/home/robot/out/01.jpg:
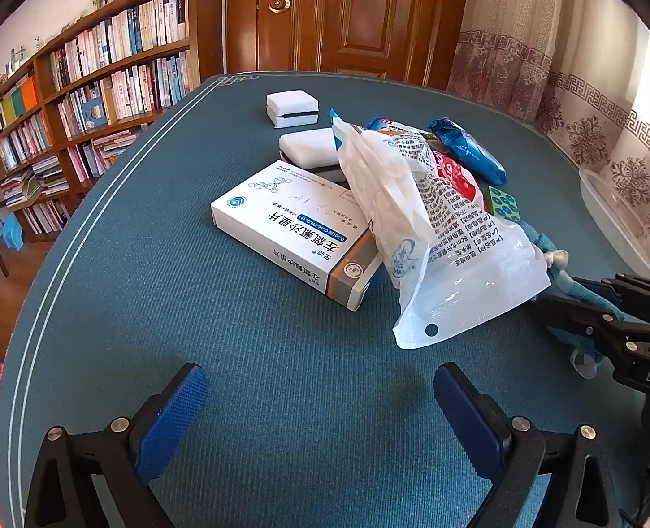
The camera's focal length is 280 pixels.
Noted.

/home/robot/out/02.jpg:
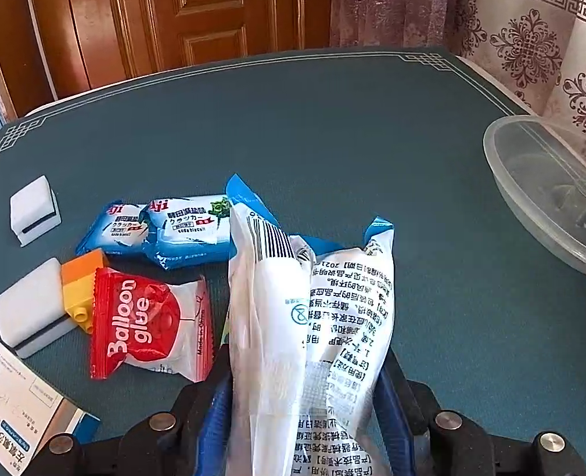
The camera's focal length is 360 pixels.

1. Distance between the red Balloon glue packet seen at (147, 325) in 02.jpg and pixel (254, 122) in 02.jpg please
9.9 inches
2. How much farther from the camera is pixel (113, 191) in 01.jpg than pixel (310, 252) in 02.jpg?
3.4 inches
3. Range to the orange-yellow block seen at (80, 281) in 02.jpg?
7.6 inches
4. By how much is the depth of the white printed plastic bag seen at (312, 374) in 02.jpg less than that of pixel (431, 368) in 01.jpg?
1.2 inches
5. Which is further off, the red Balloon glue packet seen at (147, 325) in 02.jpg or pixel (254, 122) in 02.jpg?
pixel (254, 122) in 02.jpg
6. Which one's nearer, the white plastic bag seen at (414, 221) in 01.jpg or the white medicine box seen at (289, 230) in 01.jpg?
the white plastic bag
